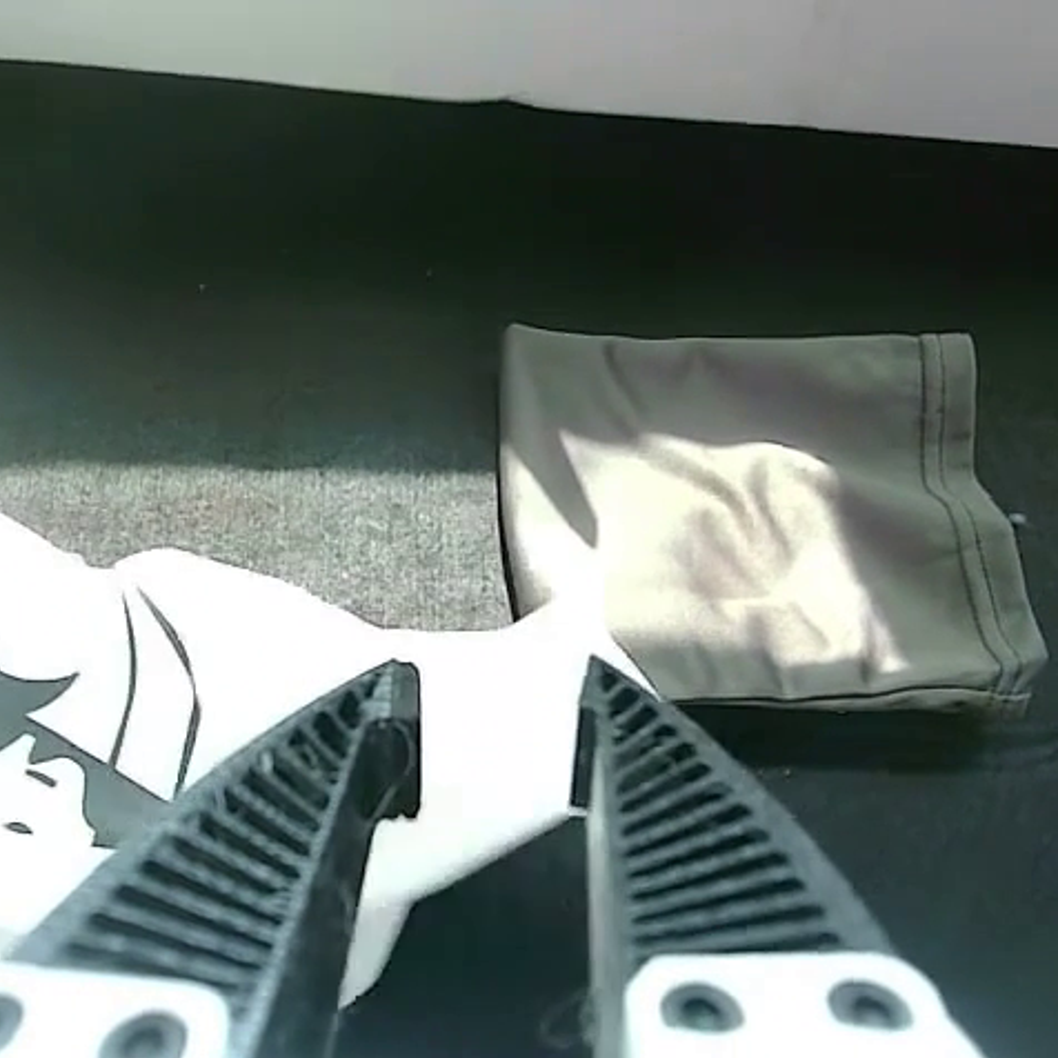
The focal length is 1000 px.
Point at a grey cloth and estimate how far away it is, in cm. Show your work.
Location: (790, 539)
Edge pixels: (504, 515), (1011, 523)
Span in pixels = √((1011 - 504)² + (523 - 515)²) = 507 px
Real span ≈ 17.1 cm
Distance from the camera = focal length · real span / span in pixels = 1000 · 17.1 / 507 = 33.7 cm
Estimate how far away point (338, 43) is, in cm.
42.5
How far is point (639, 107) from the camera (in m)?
0.457
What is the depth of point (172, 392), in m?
0.373
